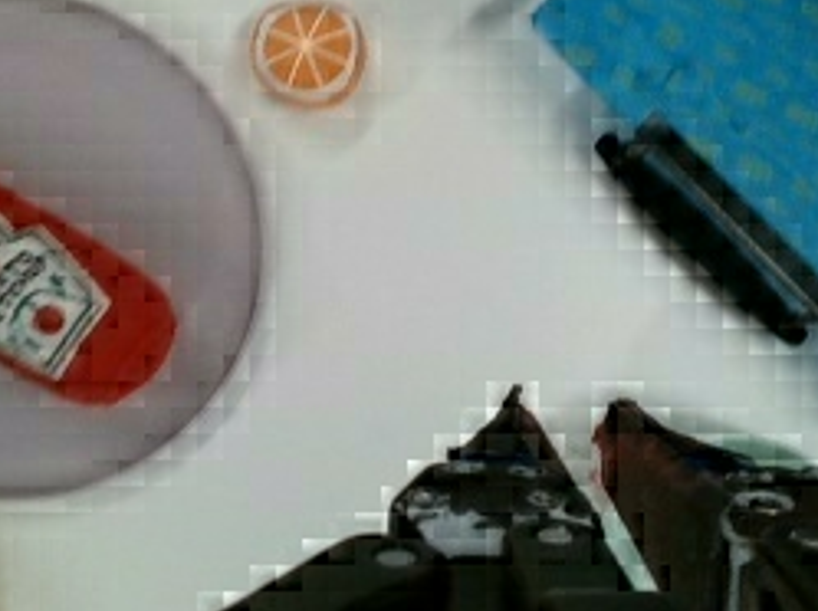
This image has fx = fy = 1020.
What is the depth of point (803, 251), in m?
0.511
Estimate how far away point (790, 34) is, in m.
0.512
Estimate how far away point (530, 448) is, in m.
0.148
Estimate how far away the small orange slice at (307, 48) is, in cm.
51.5
